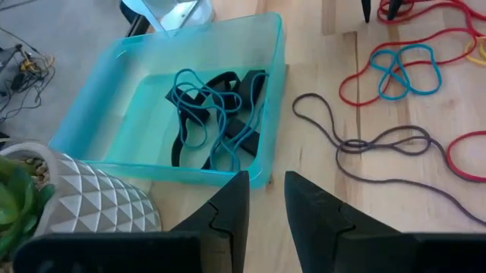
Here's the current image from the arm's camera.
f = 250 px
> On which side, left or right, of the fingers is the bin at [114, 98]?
Left, no doubt.
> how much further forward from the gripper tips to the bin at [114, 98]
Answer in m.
About 0.267 meters.
